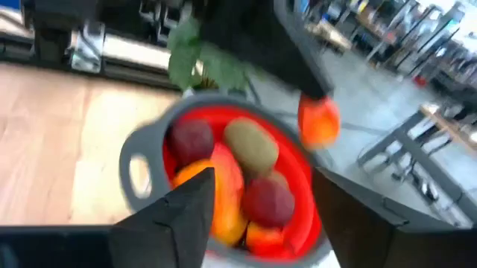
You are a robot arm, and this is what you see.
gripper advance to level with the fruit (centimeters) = 15
